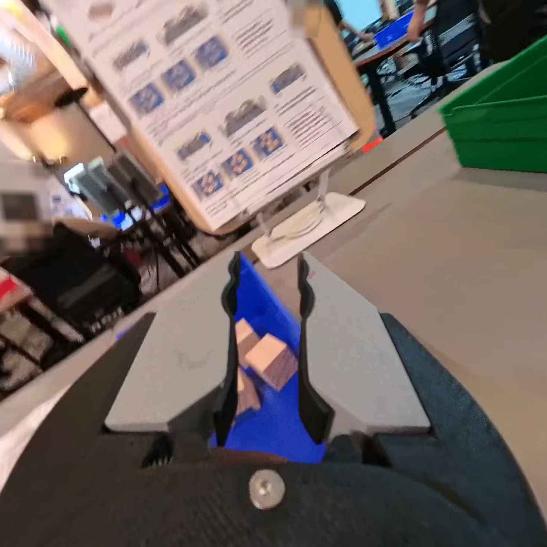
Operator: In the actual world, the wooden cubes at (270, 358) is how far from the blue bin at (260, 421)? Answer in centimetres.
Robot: 6.5cm
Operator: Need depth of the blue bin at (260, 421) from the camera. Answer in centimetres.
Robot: 30.9cm
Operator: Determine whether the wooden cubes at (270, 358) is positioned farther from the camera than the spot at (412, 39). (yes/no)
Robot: No
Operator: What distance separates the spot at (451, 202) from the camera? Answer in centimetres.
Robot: 44.1cm
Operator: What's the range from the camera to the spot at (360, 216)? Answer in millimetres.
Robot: 548mm
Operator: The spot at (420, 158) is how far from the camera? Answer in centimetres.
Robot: 60.5cm
